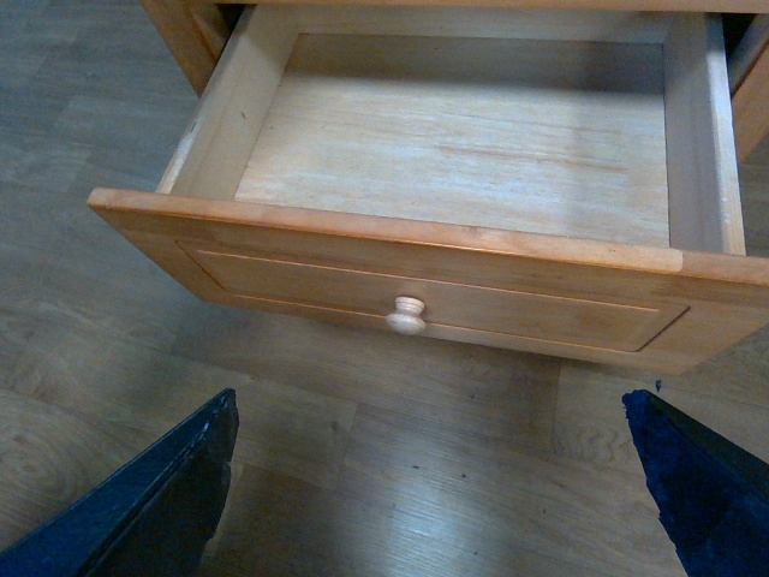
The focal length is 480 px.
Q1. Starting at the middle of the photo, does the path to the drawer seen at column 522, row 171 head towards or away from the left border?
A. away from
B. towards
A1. A

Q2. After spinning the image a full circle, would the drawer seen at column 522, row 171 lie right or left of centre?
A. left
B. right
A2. B

